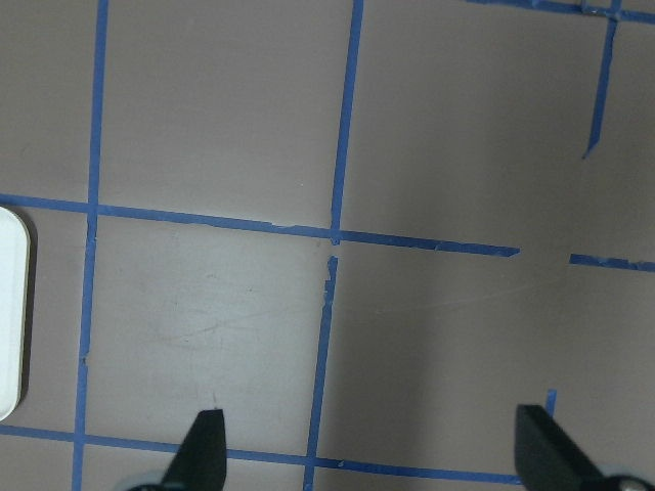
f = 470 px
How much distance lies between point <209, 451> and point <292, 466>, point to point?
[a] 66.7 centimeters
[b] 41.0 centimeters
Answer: [b]
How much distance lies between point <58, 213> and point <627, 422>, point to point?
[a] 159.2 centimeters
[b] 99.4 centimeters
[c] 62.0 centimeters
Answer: [c]
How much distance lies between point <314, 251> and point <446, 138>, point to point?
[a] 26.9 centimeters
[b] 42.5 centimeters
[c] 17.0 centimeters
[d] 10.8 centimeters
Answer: [c]
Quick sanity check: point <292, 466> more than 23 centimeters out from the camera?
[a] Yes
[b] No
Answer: [a]
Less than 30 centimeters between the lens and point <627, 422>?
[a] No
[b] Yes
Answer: [a]
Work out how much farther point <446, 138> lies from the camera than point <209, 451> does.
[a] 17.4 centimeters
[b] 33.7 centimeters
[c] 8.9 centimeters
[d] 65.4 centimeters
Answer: [b]
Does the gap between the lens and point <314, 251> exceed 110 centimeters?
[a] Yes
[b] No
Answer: [b]
